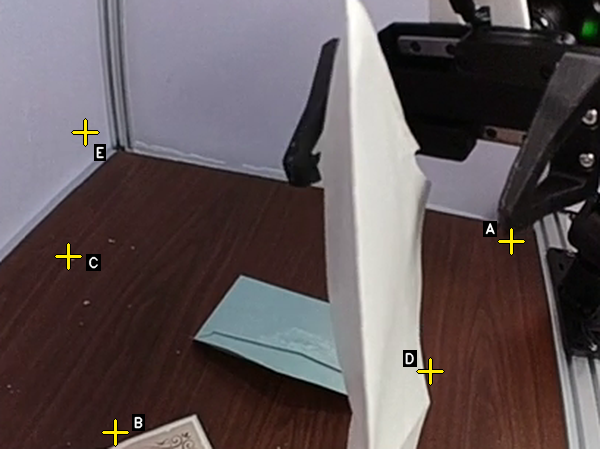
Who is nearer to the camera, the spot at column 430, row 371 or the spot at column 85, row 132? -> The spot at column 430, row 371
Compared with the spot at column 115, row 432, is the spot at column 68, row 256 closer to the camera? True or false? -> False
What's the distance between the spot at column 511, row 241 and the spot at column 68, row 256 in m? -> Approx. 0.612 meters
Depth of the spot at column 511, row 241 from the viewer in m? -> Approx. 0.670 meters
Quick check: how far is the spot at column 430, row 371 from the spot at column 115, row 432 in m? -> Approx. 0.318 meters
